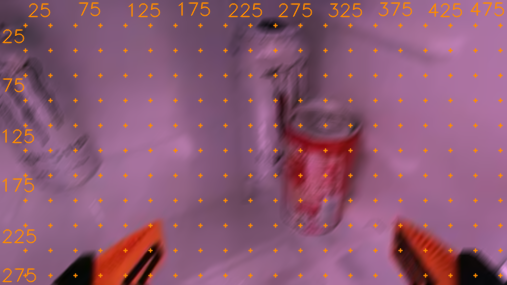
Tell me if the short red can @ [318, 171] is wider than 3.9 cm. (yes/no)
yes
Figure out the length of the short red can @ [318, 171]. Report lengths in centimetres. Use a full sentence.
End to end, the short red can @ [318, 171] spans about 11.0 cm.
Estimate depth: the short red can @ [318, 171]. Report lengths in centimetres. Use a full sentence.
The picture puts the short red can @ [318, 171] at a depth of 21.1 cm.
